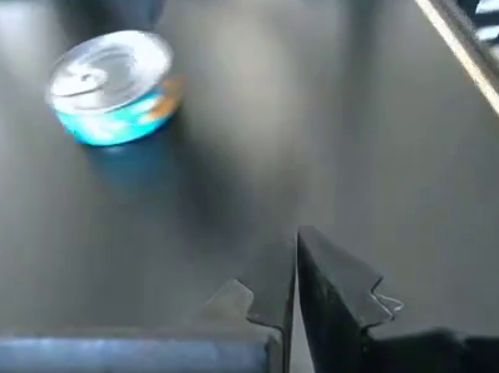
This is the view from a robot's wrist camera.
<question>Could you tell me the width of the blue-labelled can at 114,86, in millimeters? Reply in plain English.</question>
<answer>The real width of the blue-labelled can at 114,86 is roughly 78 millimetres.</answer>
